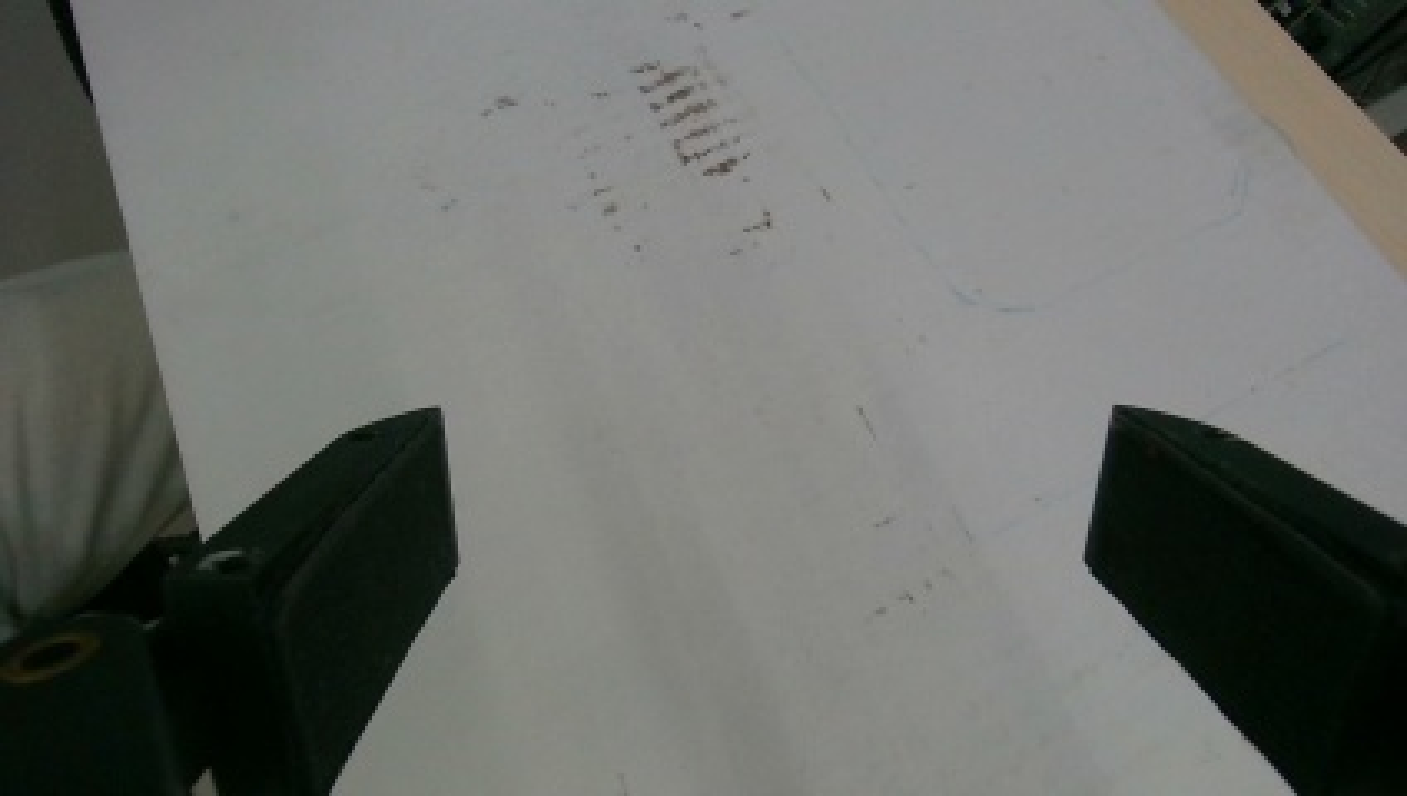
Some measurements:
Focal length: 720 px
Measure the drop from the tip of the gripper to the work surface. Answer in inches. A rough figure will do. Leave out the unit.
6
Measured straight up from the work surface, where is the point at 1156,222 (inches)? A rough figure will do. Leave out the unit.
0
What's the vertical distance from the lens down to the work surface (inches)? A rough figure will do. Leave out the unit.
10
